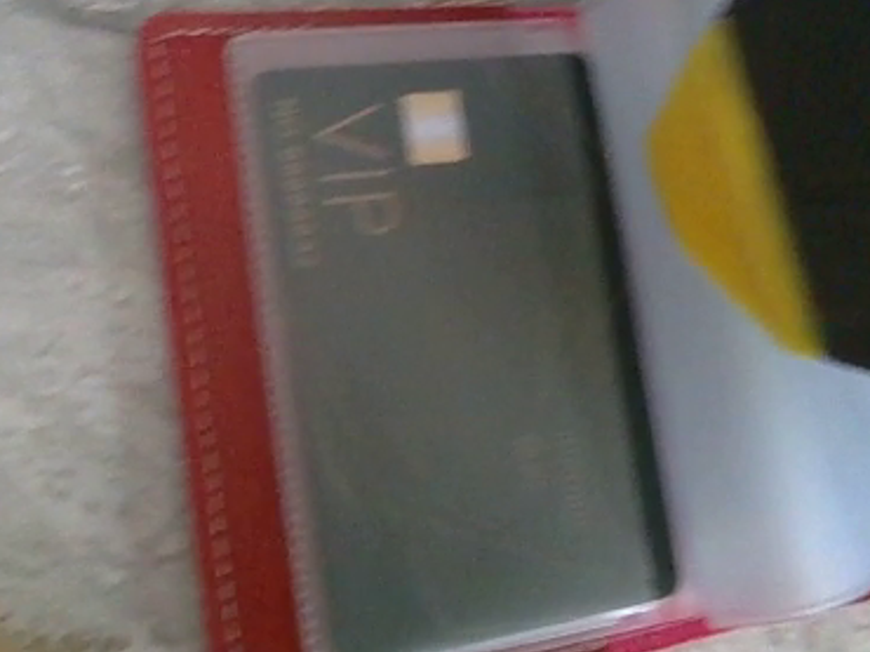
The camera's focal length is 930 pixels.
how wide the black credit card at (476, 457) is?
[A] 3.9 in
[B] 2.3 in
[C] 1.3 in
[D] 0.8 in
B

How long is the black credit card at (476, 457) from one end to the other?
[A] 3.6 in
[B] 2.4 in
A

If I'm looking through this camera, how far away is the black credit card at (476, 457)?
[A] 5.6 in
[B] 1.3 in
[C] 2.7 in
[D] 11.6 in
A

